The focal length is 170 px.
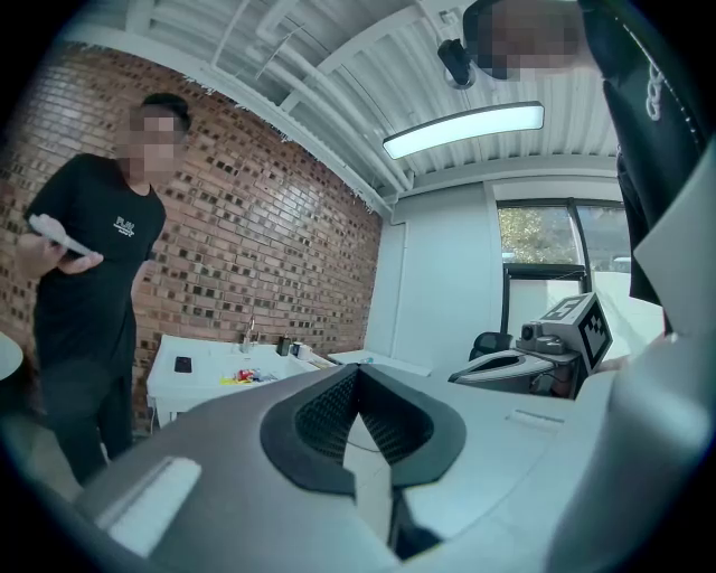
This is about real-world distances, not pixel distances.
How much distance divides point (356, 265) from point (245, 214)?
3.870ft

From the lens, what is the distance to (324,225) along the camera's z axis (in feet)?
4.87

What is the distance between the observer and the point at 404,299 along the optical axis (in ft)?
5.90

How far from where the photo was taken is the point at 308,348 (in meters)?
1.18

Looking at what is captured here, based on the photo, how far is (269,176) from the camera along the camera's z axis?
1032mm

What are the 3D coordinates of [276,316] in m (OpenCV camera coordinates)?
(-0.607, 0.227, 1.172)

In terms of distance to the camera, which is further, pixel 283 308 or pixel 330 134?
pixel 330 134

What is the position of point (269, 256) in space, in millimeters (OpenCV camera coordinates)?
(-635, -205, 1107)

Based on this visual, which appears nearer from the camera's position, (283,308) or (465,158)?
(283,308)

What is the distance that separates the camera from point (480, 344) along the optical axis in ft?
3.64

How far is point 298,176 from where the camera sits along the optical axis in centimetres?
121.9

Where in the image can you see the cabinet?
(208, 375)

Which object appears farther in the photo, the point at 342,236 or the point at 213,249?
the point at 342,236

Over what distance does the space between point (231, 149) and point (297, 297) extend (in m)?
1.19

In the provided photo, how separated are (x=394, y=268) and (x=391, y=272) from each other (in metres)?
0.07

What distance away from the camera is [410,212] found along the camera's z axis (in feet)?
6.57

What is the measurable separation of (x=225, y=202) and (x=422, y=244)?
1.83m

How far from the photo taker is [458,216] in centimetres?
160.6
